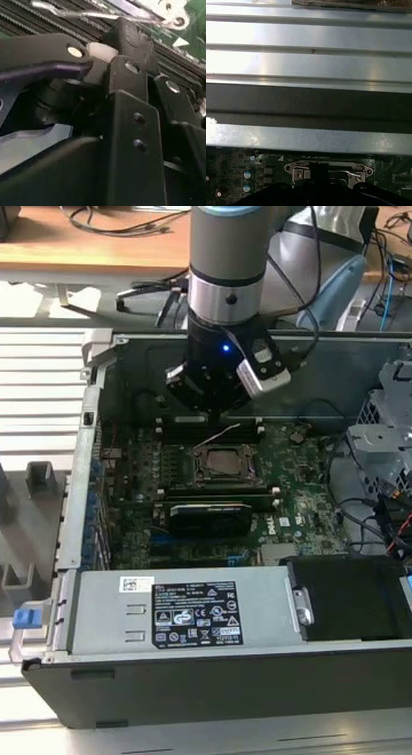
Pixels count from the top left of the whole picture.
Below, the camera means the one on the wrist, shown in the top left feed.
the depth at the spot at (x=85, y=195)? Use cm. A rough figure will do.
about 8 centimetres

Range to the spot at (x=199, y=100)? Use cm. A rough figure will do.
about 21 centimetres

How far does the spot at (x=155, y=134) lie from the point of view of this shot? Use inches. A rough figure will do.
about 4 inches

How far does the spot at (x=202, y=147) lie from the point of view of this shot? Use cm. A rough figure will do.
about 9 centimetres

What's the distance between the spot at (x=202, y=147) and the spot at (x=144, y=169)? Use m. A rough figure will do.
about 0.02 metres

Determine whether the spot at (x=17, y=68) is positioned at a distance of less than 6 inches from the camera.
yes

